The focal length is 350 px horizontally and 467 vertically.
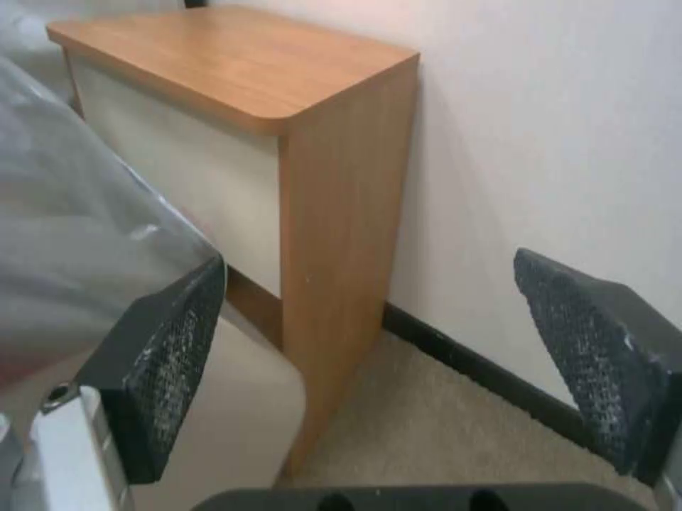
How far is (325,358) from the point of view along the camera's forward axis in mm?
528

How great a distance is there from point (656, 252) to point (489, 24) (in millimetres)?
328

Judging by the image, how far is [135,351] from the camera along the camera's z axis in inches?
3.12

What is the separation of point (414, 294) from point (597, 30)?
42.8 centimetres

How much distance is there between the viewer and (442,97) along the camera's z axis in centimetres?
54.1

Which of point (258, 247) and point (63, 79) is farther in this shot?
point (63, 79)

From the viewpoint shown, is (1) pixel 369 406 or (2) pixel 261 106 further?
(1) pixel 369 406

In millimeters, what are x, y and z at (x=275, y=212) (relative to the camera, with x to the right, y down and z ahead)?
(-69, -32, 356)

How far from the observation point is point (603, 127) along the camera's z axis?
1.478ft

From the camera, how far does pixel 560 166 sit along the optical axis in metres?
0.491

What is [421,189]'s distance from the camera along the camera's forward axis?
2.018 feet

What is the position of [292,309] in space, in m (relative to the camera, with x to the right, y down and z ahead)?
(-0.059, 0.049, 0.405)

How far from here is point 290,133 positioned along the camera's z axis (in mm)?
310

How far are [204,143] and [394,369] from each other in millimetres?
497

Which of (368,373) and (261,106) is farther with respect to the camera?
(368,373)

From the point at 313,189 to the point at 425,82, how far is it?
0.936ft

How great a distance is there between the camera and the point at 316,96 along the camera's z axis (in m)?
0.347

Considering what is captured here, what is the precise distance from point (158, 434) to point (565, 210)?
1.884ft

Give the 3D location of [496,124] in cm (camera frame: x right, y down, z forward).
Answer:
(23.1, -14.5, 51.5)

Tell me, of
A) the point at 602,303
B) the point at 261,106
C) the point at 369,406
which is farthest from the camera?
the point at 369,406

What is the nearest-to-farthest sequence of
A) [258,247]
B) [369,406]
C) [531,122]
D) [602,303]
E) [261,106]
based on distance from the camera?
[602,303]
[261,106]
[258,247]
[531,122]
[369,406]

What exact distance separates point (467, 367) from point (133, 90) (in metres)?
0.661

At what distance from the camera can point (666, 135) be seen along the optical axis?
422 millimetres
